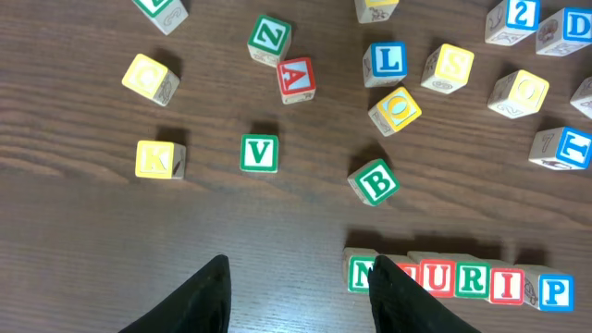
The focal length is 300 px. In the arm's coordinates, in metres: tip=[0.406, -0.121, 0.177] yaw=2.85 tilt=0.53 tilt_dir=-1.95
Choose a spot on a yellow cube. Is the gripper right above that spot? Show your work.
Yellow cube: at (395, 111)
Going straight down, the gripper lands at: (286, 217)
Error right in the image ≈ 0.091 m
Error up in the image ≈ 0.092 m
Image right, in the arm's axes = (cos(yaw), sin(yaw)) = (cos(2.85), sin(2.85)) = (-0.958, 0.287)
Image up, in the arm's axes = (-sin(yaw), cos(yaw)) = (-0.287, -0.958)
Move = error right × image right + error up × image up = 0.091 × (-0.958, 0.287) + 0.092 × (-0.287, -0.958) = (-0.114, -0.062) m
Goal = tip + move = (0.406, -0.121) + (-0.114, -0.062) = (0.292, -0.183) m
Length of the move = √((-0.114)² + (-0.062)²) = 0.130 m
Lined up (within 0.02 m)? 0.130 ≥ 0.02, so no
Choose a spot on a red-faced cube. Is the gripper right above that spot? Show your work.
Red-faced cube: at (294, 69)
Going straight down, the gripper lands at: (286, 217)
Error right in the image ≈ 0.005 m
Error up in the image ≈ 0.126 m
Image right, in the arm's axes = (cos(yaw), sin(yaw)) = (cos(2.85), sin(2.85)) = (-0.958, 0.287)
Image up, in the arm's axes = (-sin(yaw), cos(yaw)) = (-0.287, -0.958)
Move = error right × image right + error up × image up = 0.005 × (-0.958, 0.287) + 0.126 × (-0.287, -0.958) = (-0.041, -0.119) m
Goal = tip + move = (0.406, -0.121) + (-0.041, -0.119) = (0.365, -0.240) m
Length of the move = √((-0.041)² + (-0.119)²) = 0.126 m
Lined up (within 0.02 m)? 0.126 ≥ 0.02, so no
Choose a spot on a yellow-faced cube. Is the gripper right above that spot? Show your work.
Yellow-faced cube: at (159, 154)
Going straight down, the gripper lands at: (286, 217)
Error right in the image ≈ -0.106 m
Error up in the image ≈ 0.053 m
Image right, in the arm's axes = (cos(yaw), sin(yaw)) = (cos(2.85), sin(2.85)) = (-0.958, 0.287)
Image up, in the arm's axes = (-sin(yaw), cos(yaw)) = (-0.287, -0.958)
Move = error right × image right + error up × image up = -0.106 × (-0.958, 0.287) + 0.053 × (-0.287, -0.958) = (0.086, -0.081) m
Goal = tip + move = (0.406, -0.121) + (0.086, -0.081) = (0.492, -0.202) m
Length of the move = √(0.086² + (-0.081)²) = 0.118 m
Lined up (within 0.02 m)? 0.118 ≥ 0.02, so no
